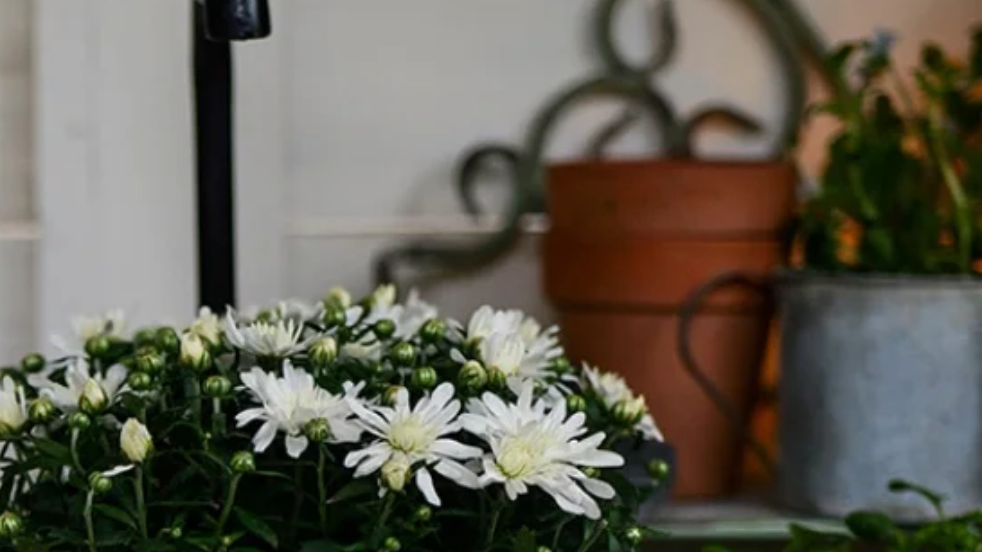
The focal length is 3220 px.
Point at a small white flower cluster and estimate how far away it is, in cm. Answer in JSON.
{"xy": [355, 394], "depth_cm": 83.0}
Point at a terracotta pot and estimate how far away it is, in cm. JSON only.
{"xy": [651, 279], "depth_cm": 97.1}
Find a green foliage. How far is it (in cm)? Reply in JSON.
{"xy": [297, 495], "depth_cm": 83.2}
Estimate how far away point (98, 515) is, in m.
0.828
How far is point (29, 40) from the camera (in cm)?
103.3
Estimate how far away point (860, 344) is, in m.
0.936
